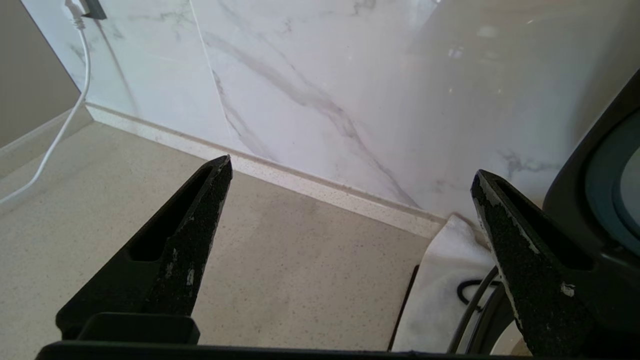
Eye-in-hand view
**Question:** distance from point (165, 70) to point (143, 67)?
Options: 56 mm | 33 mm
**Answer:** 56 mm

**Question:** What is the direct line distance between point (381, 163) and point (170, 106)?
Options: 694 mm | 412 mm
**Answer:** 412 mm

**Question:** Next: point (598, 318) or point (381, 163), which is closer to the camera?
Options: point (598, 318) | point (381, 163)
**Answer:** point (598, 318)

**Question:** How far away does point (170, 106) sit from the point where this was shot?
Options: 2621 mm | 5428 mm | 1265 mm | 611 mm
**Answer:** 611 mm

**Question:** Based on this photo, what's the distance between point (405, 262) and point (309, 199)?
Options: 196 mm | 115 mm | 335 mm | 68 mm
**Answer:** 196 mm

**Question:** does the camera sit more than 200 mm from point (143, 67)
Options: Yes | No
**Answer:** Yes

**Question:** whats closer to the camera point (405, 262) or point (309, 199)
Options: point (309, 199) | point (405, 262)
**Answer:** point (405, 262)

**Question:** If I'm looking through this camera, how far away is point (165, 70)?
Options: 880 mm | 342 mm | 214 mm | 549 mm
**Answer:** 549 mm

